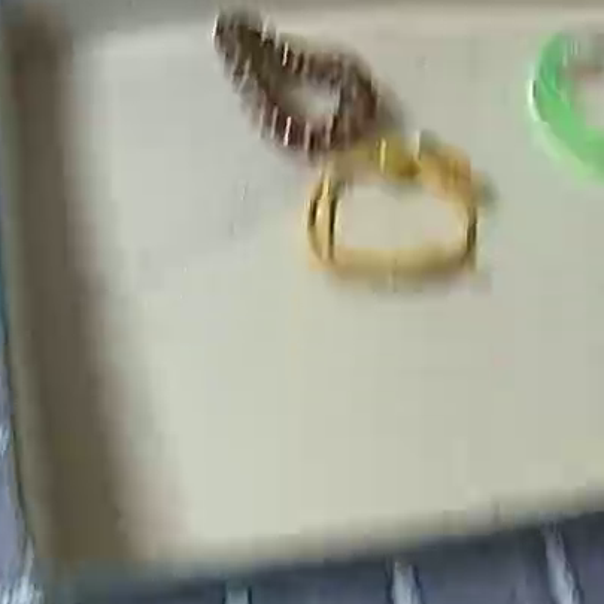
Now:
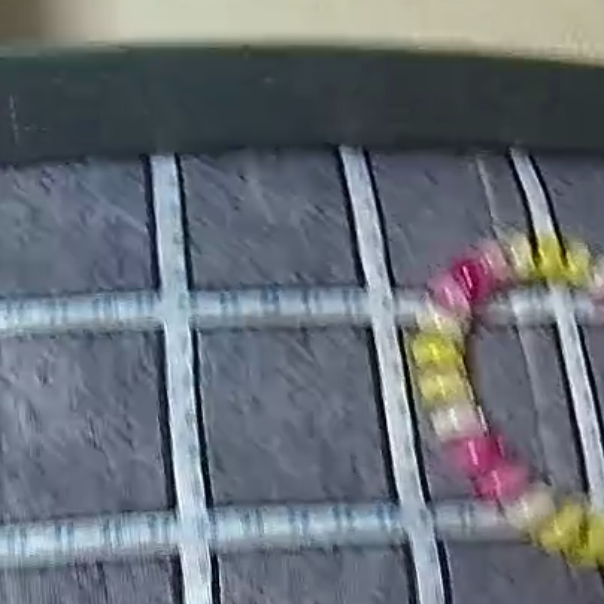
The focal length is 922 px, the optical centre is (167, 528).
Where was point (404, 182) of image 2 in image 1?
[448, 593]
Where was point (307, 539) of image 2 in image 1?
out of view
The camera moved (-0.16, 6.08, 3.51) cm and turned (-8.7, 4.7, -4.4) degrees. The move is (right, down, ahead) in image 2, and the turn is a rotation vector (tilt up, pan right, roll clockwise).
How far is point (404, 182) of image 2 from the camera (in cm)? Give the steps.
In image 1: (448, 593)
Lens distortion: too large to triangulate
Depth by eye ≈ 17.6 cm
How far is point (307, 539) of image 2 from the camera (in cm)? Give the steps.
In image 1: out of view, so can't triangulate
Depth by eye ≈ 15.6 cm
